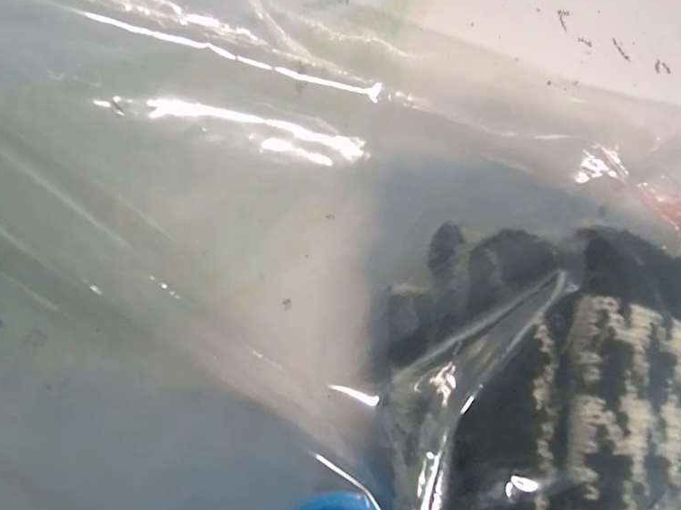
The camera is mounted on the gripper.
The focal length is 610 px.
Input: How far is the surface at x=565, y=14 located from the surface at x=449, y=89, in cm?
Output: Just about 6.2 centimetres.
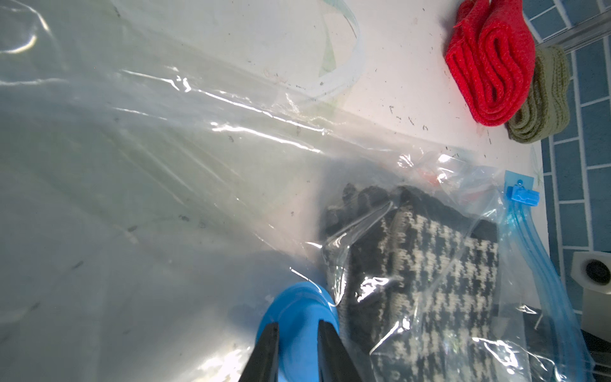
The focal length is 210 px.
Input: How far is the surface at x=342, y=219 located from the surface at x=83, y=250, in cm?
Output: Just about 13.7 centimetres.
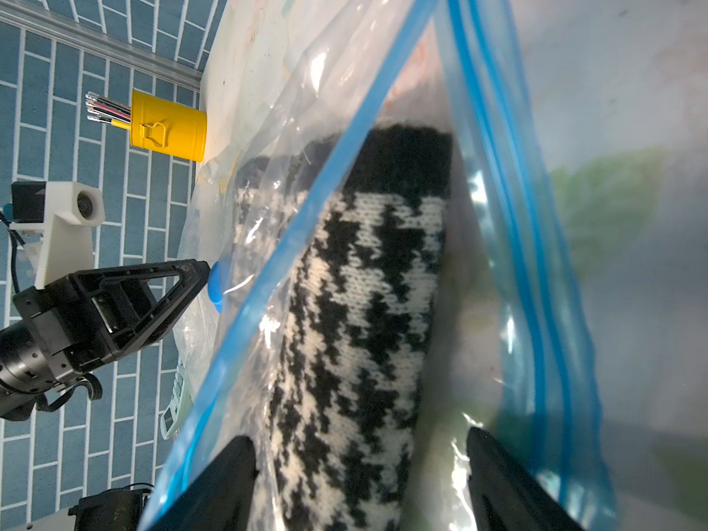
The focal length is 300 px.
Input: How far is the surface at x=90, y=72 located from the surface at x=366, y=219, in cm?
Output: Just about 83.1 centimetres.
